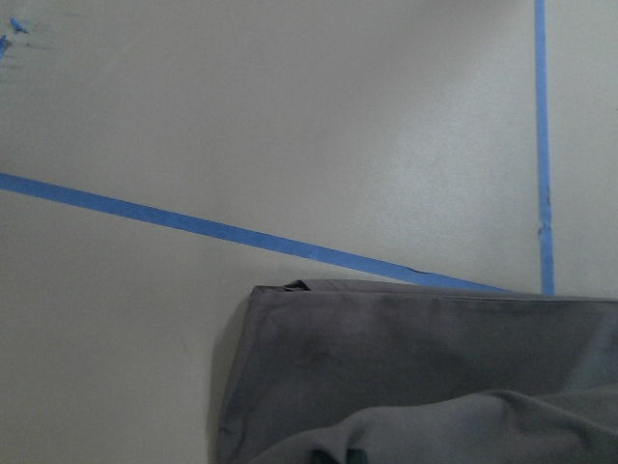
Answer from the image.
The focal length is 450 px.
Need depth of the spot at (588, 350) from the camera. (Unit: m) roughly 0.305 m
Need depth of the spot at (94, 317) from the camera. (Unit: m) roughly 0.257 m
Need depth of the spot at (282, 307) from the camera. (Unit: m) roughly 0.273 m
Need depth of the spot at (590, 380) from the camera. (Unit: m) roughly 0.298 m
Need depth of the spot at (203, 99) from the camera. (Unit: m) roughly 0.314 m
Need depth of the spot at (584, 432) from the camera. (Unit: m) roughly 0.238 m
